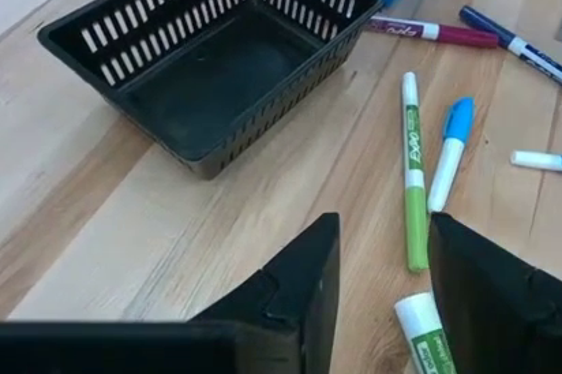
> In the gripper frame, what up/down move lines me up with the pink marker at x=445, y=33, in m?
You'd move 0.031 m up.
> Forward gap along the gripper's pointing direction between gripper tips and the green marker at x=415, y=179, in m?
Roughly 0.138 m.
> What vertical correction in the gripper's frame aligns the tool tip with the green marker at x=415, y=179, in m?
Shift 0.042 m down.
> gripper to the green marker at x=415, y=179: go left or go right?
Easy: right.
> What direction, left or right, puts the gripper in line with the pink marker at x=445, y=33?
Should be right.
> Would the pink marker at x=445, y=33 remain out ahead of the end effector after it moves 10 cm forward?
yes
